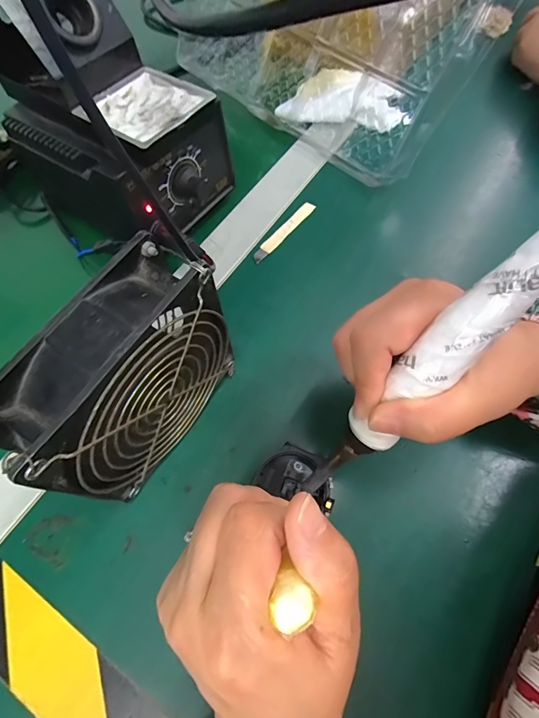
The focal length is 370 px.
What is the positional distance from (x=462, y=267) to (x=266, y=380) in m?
0.21

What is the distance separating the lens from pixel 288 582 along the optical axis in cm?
12.0

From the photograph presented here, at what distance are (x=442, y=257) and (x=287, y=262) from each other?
0.14m

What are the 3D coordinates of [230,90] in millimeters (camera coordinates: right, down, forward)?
(-43, -294, 406)

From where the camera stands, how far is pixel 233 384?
280 mm

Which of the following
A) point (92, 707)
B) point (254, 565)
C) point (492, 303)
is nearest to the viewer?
point (254, 565)

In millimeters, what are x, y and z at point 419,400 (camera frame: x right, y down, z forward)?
(66, 18, 162)

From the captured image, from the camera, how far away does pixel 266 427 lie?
0.882 feet

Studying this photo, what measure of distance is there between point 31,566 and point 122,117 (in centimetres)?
30.1

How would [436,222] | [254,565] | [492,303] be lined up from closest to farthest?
1. [254,565]
2. [492,303]
3. [436,222]

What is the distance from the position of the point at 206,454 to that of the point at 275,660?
0.506 ft

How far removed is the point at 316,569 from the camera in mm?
118

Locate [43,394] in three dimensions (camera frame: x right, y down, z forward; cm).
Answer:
(-9.7, 1.5, 15.8)

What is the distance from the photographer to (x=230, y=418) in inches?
10.60

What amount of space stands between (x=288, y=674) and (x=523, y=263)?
0.512 feet

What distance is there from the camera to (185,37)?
0.43 meters

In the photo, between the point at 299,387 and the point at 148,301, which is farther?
the point at 299,387

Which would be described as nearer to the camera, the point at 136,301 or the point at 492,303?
the point at 492,303

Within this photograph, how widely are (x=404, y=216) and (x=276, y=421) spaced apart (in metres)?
0.23

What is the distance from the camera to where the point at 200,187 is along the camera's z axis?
0.995 ft

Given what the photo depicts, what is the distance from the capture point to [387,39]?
313mm

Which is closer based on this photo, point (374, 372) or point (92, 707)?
point (374, 372)

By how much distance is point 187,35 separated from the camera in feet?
1.40
